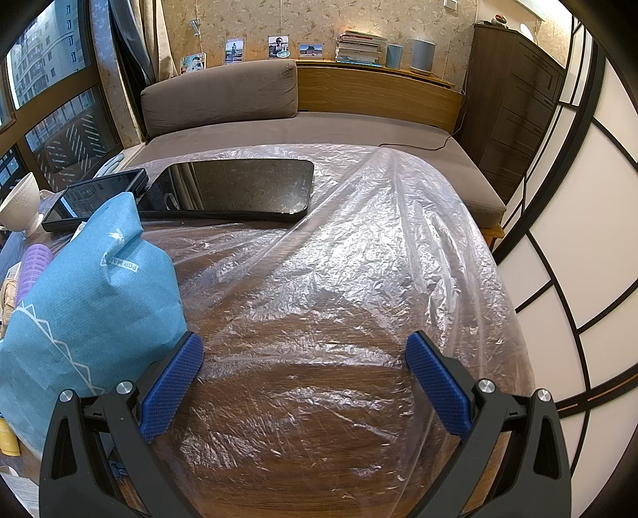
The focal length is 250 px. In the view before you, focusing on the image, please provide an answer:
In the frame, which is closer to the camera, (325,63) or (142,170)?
(142,170)

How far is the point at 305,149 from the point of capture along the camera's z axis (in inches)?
8.17

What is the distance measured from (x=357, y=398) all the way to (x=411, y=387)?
1.04 inches

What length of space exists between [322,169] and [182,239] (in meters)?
0.12

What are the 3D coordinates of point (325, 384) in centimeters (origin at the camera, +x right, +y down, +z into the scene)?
(0.8, 4.9, 9.7)

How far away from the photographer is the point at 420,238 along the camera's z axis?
0.467 ft

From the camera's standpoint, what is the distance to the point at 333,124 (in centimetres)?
107.6

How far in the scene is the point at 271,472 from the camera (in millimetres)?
75

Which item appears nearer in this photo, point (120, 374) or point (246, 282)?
point (120, 374)

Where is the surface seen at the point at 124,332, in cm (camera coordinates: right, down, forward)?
(-6.7, 2.3, 7.0)

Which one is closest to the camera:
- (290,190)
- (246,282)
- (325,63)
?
(246,282)

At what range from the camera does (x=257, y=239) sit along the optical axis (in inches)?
5.62

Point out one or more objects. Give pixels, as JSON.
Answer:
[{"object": "blue paper bag", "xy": [92, 302]}]

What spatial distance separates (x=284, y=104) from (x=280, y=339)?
4.220 feet

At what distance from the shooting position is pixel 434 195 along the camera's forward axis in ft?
0.56

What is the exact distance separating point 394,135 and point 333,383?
4.117 feet

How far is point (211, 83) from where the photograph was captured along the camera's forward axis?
923 mm

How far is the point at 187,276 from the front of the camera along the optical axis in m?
0.13
